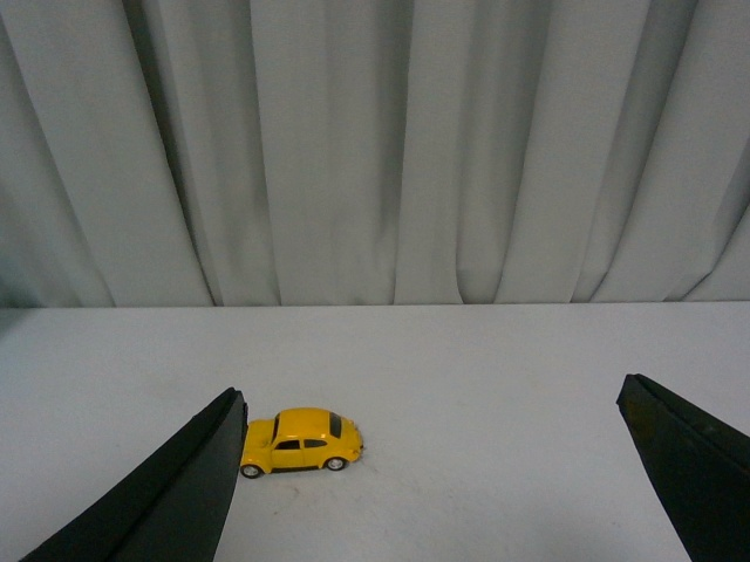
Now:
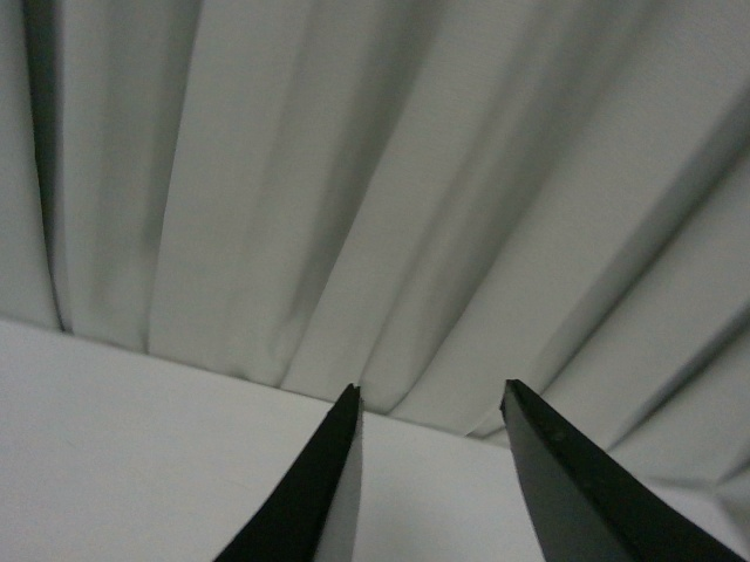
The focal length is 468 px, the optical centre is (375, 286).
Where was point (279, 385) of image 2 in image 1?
[392, 301]
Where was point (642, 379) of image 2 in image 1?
[712, 176]
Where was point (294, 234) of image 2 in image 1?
[364, 149]
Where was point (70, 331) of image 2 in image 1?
[221, 305]
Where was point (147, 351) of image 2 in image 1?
[280, 303]
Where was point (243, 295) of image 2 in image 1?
[340, 220]
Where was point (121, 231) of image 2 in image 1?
[237, 198]
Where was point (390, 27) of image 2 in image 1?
out of view
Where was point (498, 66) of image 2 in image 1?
out of view
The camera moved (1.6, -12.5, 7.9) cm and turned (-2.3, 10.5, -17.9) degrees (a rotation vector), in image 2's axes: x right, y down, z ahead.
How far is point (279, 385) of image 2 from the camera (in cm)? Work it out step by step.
Same point in image 1: (392, 301)
Lens distortion: small
Without the rotation = (392, 301) rotated by (2.3, -10.5, 17.9) degrees = (305, 274)
Disparity in y = 274 - 385 = -111 px
Pixels from centre = 274 - 286 = -12 px
Depth = (focal length * move down - pixels from centre * move ahead) / disparity = (468 * (-12.5) - (-12) * 7.9) / (-111) = (-5850 - (-94.8)) / (-111) = -5755.2 / (-111) = 51.8 cm
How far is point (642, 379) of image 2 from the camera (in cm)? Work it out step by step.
Same point in image 1: (712, 176)
Lens distortion: small
Without the rotation = (712, 176) rotated by (2.3, -10.5, 17.9) degrees = (616, 255)
Disparity in y = 255 - 379 = -124 px
Pixels from centre = 255 - 286 = -31 px
Depth = (focal length * move down - pixels from centre * move ahead) / disparity = (468 * (-12.5) - (-31) * 7.9) / (-124) = (-5850 - (-244.9)) / (-124) = -5605.1 / (-124) = 45.2 cm
